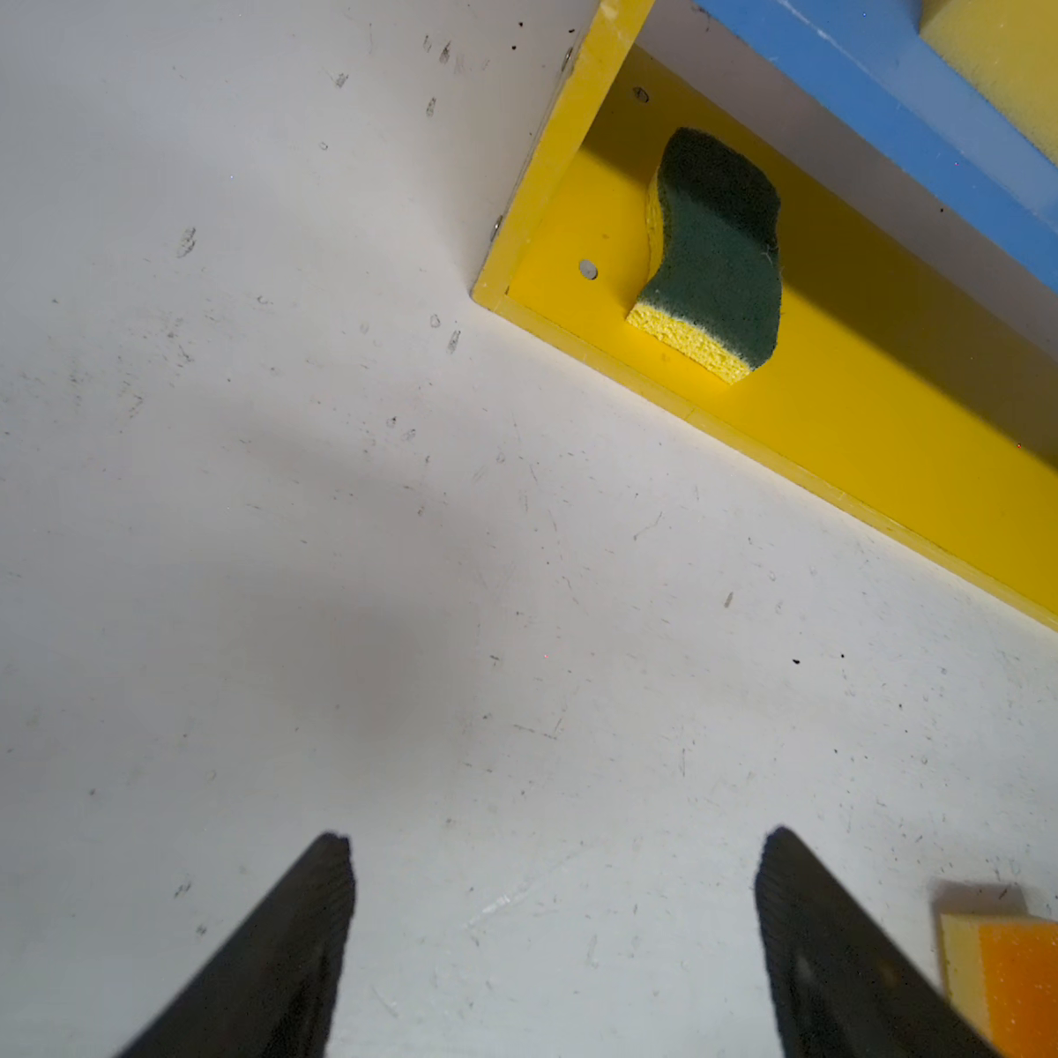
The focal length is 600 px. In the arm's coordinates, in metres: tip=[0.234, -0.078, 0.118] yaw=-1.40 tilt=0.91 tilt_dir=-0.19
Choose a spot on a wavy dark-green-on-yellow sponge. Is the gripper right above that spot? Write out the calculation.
Wavy dark-green-on-yellow sponge: at (705, 306)
Where the gripper would land: (401, 813)
Gap right in the image ≈ 0.108 m
Gap up in the image ≈ 0.188 m
Image right, in the arm's axes = (cos(yaw), sin(yaw)) = (cos(-1.40), sin(-1.40)) = (0.170, -0.985)
Image up, in the arm's axes = (-sin(yaw), cos(yaw)) = (0.985, 0.170)
Move = gap right × image right + gap up × image up = 0.108 × (0.170, -0.985) + 0.188 × (0.985, 0.170) = (0.204, -0.074) m
Goal = tip + move = (0.234, -0.078) + (0.204, -0.074) = (0.438, -0.152) m
Length of the move = √(0.204² + (-0.074)²) = 0.217 m
Lined up (within 0.02 m)? 0.217 ≥ 0.02, so no
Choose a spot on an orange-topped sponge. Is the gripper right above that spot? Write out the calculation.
Orange-topped sponge: at (1023, 975)
Where the gripper would land: (401, 813)
Gap right in the image ≈ 0.251 m
Gap up in the image ≈ -0.063 m
Image right, in the arm's axes = (cos(yaw), sin(yaw)) = (cos(-1.40), sin(-1.40)) = (0.170, -0.985)
Image up, in the arm's axes = (-sin(yaw), cos(yaw)) = (0.985, 0.170)
Move = gap right × image right + gap up × image up = 0.251 × (0.170, -0.985) + (-0.063) × (0.985, 0.170) = (-0.019, -0.258) m
Goal = tip + move = (0.234, -0.078) + (-0.019, -0.258) = (0.215, -0.336) m
Length of the move = √((-0.019)² + (-0.258)²) = 0.259 m
Lined up (within 0.02 m)? 0.259 ≥ 0.02, so no
